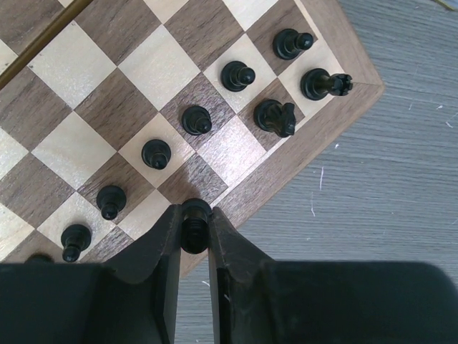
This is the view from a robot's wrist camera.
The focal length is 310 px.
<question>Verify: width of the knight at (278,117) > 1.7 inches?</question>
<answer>No.</answer>
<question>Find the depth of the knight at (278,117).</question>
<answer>6.2 inches.</answer>
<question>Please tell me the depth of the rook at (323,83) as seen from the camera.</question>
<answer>6.4 inches.</answer>
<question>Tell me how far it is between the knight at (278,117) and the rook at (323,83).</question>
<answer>1.2 inches.</answer>
